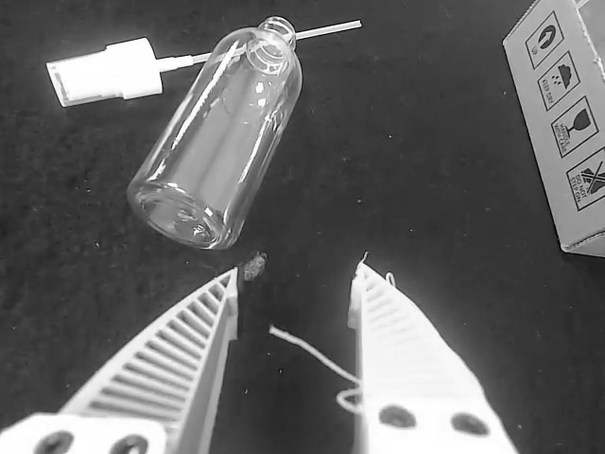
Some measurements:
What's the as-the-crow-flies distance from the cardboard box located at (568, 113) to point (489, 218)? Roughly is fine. The vector from the cardboard box located at (568, 113) to point (489, 218) has a length of 7 cm.
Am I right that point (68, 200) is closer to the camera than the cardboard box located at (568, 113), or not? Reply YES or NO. YES
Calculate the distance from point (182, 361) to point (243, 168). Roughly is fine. distance from point (182, 361) to point (243, 168) is roughly 9 cm
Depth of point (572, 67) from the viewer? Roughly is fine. From the lens, point (572, 67) is about 24 cm away.
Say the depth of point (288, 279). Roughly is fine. Measured from the camera, point (288, 279) is 19 cm away.
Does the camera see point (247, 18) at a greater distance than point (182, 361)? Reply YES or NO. YES
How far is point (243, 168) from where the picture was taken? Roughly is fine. Point (243, 168) has a depth from the camera of 17 cm.
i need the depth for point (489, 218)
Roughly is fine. The distance between the lens and point (489, 218) is 23 cm.
